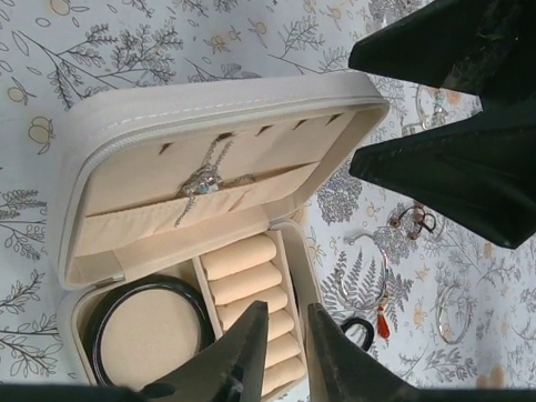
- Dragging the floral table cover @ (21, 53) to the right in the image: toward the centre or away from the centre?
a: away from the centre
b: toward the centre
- b
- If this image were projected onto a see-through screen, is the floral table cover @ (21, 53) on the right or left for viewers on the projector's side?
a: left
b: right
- a
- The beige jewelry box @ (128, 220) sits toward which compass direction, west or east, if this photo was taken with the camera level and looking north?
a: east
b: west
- b
